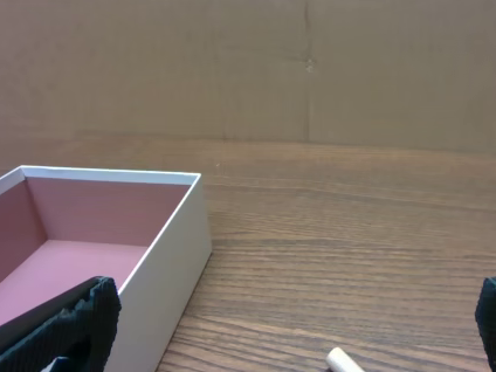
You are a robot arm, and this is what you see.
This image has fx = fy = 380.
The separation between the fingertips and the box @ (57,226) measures 0.400 m.
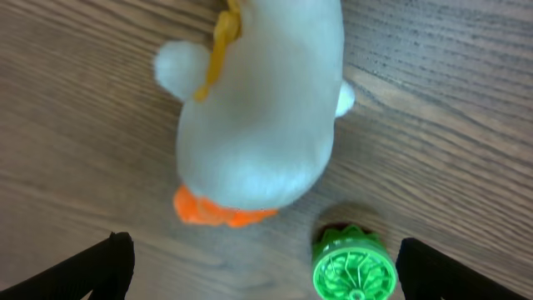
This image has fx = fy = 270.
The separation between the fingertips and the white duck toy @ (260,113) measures 0.047 m.
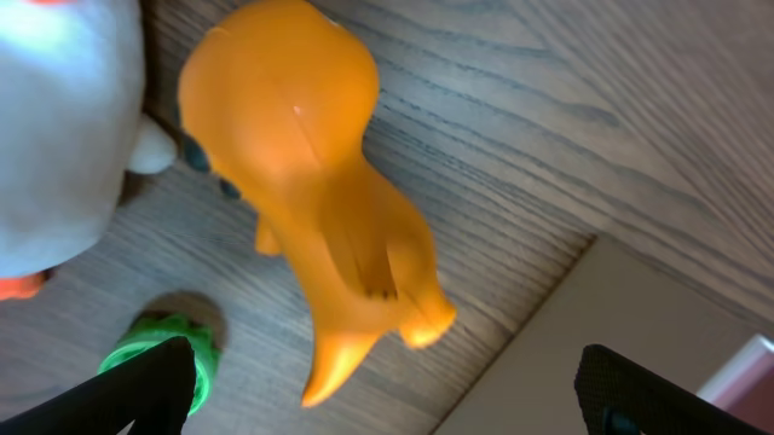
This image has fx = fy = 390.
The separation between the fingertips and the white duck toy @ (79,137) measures 0.122 m.
